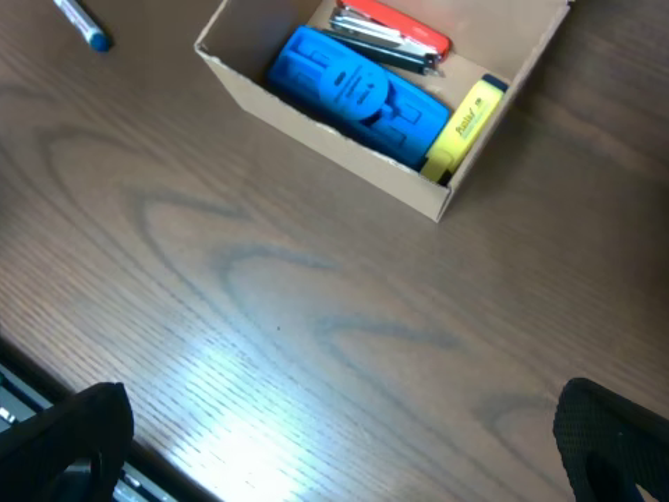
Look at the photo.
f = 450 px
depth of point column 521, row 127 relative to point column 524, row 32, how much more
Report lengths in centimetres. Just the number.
5.1
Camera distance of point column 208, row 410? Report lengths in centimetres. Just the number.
35.9
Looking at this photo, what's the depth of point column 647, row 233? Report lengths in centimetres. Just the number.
33.3
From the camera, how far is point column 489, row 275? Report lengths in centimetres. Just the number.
34.4
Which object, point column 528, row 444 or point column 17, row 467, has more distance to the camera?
point column 528, row 444
